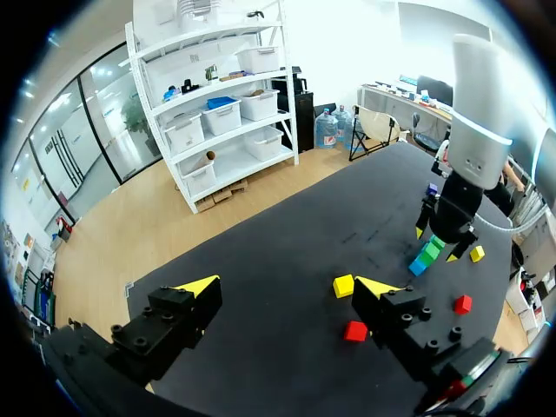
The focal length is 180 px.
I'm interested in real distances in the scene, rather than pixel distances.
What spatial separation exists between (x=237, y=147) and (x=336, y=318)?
1.858 m

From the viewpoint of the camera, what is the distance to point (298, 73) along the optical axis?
1.488 meters

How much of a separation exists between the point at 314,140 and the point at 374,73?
185.5 cm

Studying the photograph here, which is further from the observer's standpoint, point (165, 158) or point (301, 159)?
point (301, 159)

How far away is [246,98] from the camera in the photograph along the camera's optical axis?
1205 mm

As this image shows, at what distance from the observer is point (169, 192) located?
1726mm

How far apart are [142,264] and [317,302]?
5.039ft

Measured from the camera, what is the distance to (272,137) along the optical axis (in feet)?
5.056

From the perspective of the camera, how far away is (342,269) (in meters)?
0.328

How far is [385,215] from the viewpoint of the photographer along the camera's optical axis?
0.409 m

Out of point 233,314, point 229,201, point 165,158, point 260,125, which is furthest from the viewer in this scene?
point 229,201

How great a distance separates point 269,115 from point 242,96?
0.284 meters

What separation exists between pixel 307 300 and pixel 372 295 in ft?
0.797

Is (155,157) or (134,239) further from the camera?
(155,157)

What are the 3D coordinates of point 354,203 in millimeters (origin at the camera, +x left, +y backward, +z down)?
(-174, -442, -22)

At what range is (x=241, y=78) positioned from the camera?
1022 millimetres

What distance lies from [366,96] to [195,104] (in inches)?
99.46

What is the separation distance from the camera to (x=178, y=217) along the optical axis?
1.465 meters

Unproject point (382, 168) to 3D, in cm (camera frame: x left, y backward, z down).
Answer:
(-32.5, -54.4, -14.9)

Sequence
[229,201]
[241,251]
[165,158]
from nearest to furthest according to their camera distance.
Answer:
1. [241,251]
2. [165,158]
3. [229,201]

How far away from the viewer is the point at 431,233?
1.157ft

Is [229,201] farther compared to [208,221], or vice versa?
[229,201]

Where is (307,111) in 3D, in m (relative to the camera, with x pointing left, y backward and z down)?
(-0.224, -1.679, -1.040)
